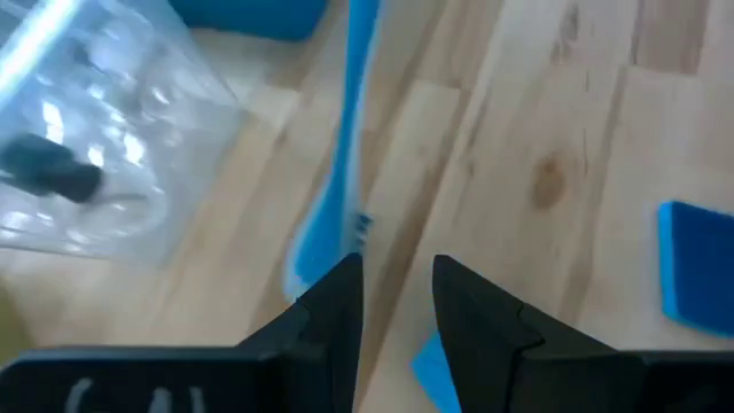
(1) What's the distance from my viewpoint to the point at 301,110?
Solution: 11.6 inches.
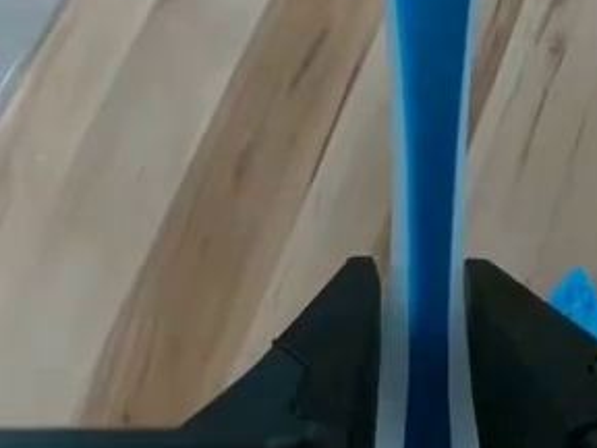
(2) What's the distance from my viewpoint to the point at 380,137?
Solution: 8.6 inches.
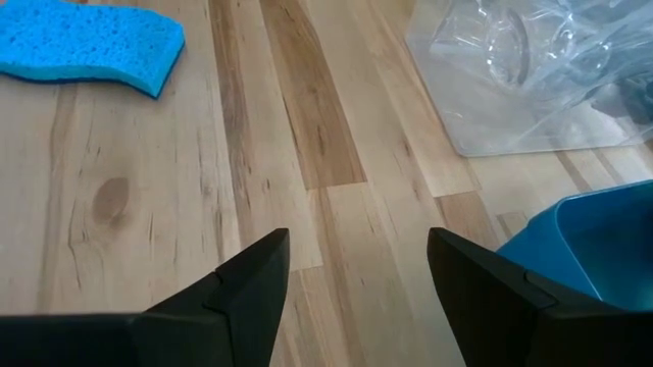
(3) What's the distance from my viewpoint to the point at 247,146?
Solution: 8.6 inches.
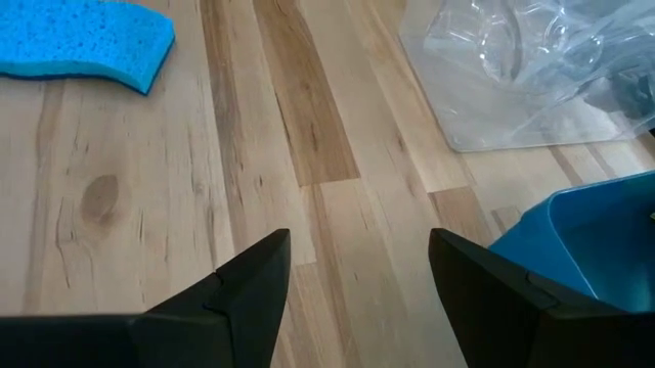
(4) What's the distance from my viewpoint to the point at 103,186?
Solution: 7.2 inches.
